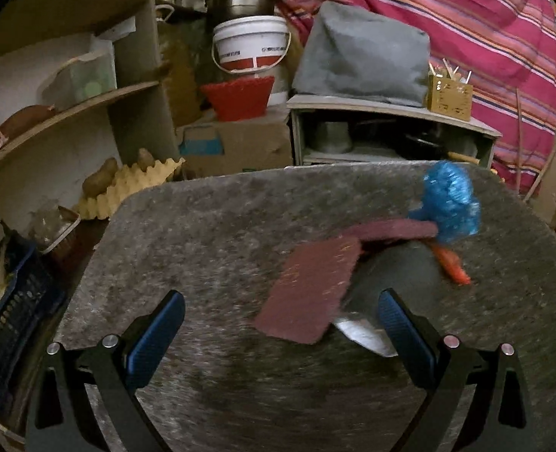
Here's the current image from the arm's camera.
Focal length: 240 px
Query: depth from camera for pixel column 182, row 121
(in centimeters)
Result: 69.1 cm
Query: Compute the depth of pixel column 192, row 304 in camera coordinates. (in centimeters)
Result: 19.3 cm
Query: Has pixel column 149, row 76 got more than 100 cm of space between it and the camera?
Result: no
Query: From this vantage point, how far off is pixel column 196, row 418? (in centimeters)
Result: 11.4 cm
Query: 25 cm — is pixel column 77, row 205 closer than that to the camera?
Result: no
